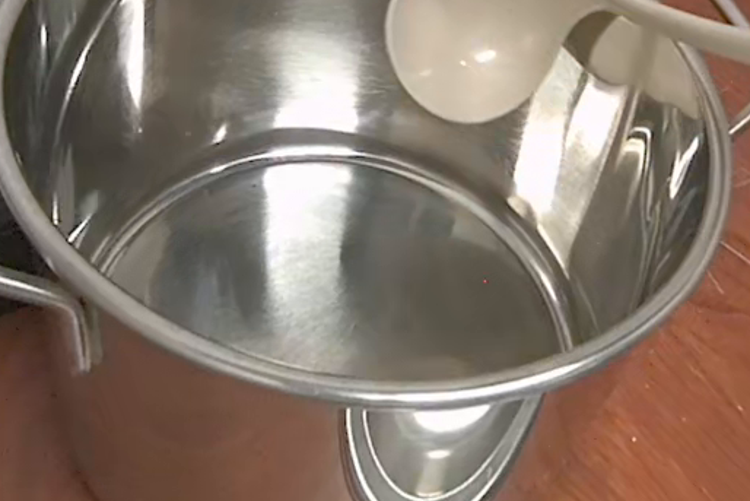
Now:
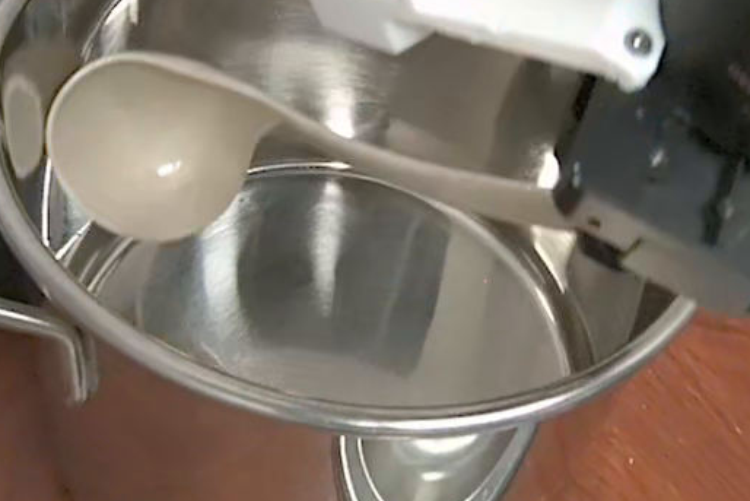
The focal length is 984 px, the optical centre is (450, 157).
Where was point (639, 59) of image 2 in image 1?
moved
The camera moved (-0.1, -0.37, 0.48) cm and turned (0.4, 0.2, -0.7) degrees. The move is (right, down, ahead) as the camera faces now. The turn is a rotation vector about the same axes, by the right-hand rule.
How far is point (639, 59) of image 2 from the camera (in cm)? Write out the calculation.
Match in image 1: it moved, so can't triangulate
Estimated depth ≈ 21.2 cm
